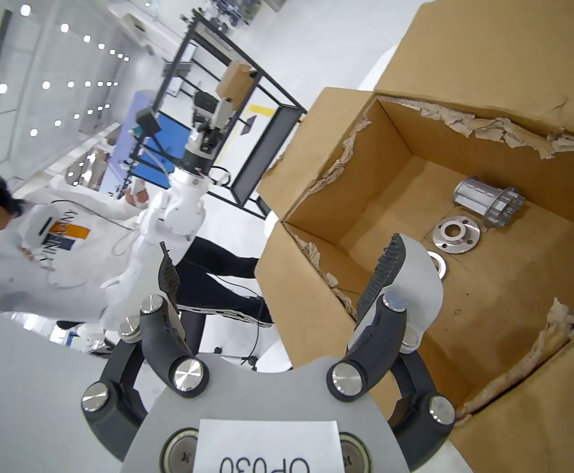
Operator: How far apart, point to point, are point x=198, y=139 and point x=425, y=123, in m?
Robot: 0.353
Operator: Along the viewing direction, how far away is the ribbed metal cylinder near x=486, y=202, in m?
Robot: 0.248
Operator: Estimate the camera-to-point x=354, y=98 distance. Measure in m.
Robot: 0.318
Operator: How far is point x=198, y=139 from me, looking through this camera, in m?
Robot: 0.382
